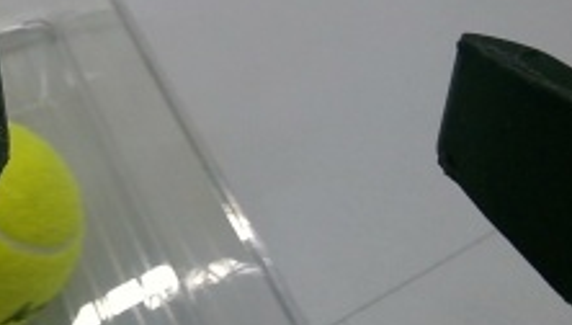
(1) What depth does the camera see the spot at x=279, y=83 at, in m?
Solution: 0.266 m, roughly.
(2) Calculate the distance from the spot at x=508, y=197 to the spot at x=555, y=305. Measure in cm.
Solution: Estimated: 17.8 cm.
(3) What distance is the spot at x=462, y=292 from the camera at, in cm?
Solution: Its depth is about 23.6 cm.
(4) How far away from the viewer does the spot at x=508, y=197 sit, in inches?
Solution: I'd say 3.7 in.
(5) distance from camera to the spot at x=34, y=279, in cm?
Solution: Around 14.5 cm.
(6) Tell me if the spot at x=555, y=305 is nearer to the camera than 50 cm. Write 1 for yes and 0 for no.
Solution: 1
